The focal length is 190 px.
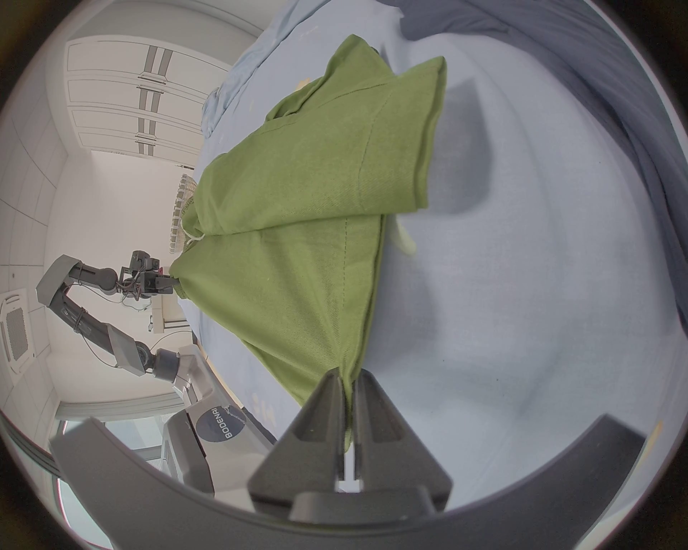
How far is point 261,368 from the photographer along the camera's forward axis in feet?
0.59

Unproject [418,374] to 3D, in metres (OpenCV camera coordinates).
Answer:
(0.038, 0.049, 0.082)

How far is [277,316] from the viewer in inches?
5.13

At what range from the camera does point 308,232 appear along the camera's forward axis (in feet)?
0.40

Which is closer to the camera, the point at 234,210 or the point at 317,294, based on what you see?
the point at 317,294

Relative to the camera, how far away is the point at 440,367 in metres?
0.08

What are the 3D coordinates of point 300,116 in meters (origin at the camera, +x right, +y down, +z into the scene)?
(-0.037, -0.139, 0.129)

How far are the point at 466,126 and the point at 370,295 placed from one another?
103mm

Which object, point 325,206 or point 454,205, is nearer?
point 454,205

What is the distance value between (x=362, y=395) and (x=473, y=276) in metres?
0.07

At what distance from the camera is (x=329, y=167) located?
0.09 metres

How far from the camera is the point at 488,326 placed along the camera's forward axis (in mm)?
64

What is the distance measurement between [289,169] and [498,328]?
0.14 meters

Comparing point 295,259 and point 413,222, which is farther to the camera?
point 295,259

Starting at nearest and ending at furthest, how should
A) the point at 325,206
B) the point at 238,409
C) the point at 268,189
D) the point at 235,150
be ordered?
the point at 325,206 → the point at 268,189 → the point at 235,150 → the point at 238,409

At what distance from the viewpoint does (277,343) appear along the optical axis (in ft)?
0.42

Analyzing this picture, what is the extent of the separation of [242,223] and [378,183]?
13.2cm

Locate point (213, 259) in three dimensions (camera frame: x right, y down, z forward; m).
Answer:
(-0.170, -0.020, 0.213)

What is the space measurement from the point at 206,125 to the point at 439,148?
4.070 ft

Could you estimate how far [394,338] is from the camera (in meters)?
0.09

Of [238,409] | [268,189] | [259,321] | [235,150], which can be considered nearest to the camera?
[268,189]

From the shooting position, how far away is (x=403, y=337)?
8.9 centimetres

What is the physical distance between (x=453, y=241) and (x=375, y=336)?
6.3 cm
